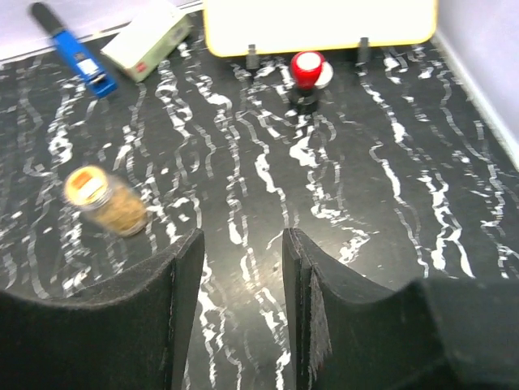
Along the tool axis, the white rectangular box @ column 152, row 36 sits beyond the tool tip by 36.4 centimetres.
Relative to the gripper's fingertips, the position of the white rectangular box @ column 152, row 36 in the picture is higher.
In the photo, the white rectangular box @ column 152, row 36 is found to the left of the gripper.
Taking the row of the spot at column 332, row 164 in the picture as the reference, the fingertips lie below it.
